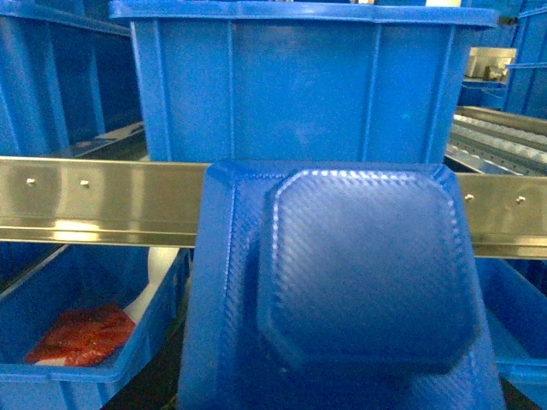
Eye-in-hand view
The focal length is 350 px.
Input: Could you figure out which of the spot at (36, 161) and the spot at (67, 73) is farther away?
A: the spot at (36, 161)
B: the spot at (67, 73)
Output: B: the spot at (67, 73)
Input: Could you figure out which of the spot at (141, 18) and the spot at (10, 305) is farther away?
A: the spot at (10, 305)
B: the spot at (141, 18)
Output: A: the spot at (10, 305)
Input: Could you figure out which of the spot at (277, 55) and the spot at (297, 256) is farther away?
A: the spot at (297, 256)
B: the spot at (277, 55)
Output: B: the spot at (277, 55)
Input: Estimate depth: the spot at (277, 351).
A: 32 mm
B: 112 mm
C: 60 mm
D: 17 mm
Output: C: 60 mm
